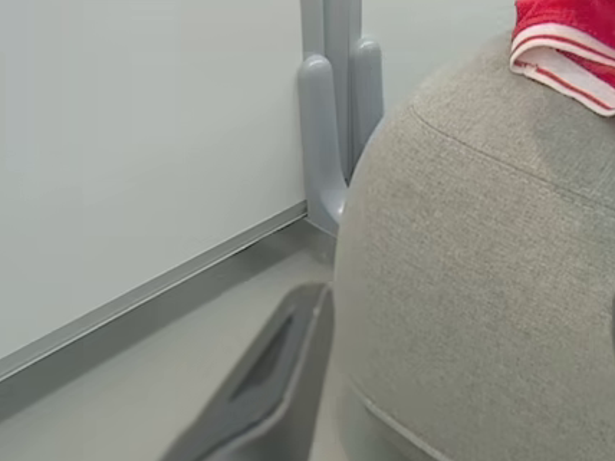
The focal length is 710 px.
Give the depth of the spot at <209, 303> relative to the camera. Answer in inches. roughly 30.4 in
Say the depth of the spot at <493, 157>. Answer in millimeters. roughly 375 mm
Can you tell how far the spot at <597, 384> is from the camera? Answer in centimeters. roughly 32.9 cm
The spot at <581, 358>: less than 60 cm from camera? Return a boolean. true
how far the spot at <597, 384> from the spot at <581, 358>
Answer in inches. roughly 0.6 in
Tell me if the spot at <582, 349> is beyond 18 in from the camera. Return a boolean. false
